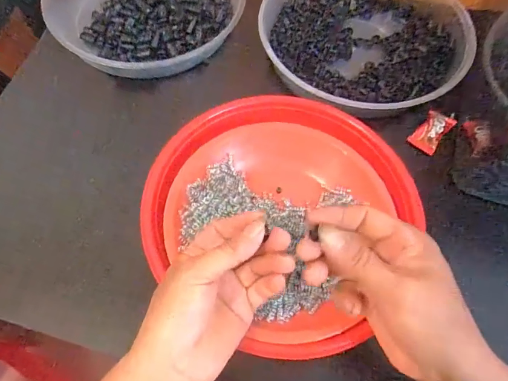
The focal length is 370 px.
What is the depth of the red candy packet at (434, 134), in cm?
38.1
